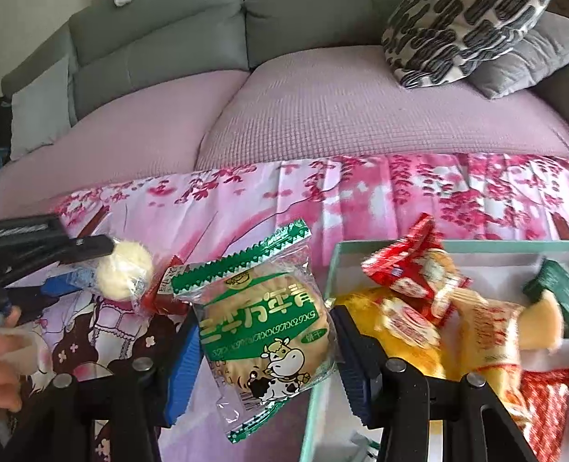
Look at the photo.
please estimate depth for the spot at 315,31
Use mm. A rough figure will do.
~674mm

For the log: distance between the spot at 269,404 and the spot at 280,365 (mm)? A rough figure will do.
~18mm

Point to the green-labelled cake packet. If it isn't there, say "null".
265,326

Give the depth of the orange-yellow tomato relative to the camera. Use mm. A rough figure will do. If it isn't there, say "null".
null

